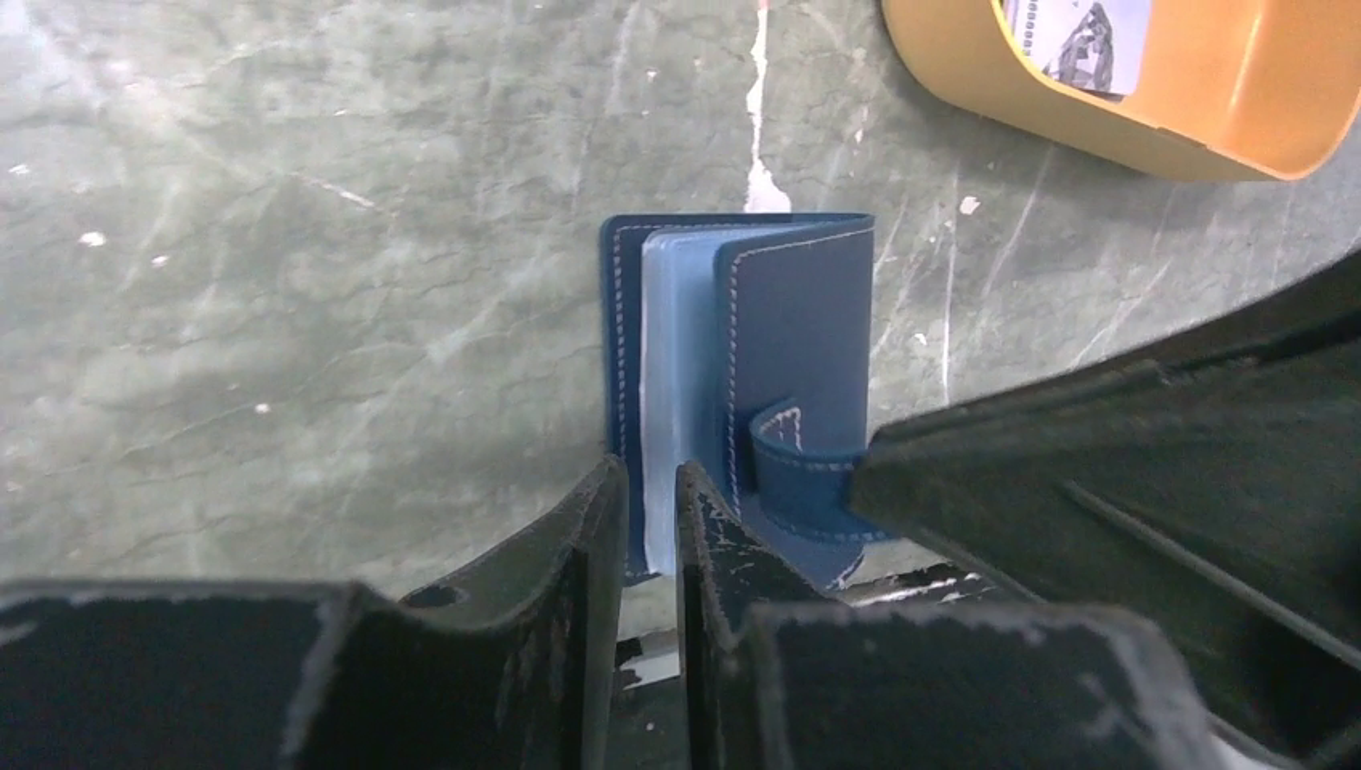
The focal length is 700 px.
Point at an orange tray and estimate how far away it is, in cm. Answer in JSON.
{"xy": [1235, 113], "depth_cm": 26.5}
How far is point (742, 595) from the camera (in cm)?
7.8
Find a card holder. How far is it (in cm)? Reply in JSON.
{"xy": [739, 289], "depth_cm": 15.3}
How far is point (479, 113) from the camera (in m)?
0.159
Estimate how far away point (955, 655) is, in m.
0.032
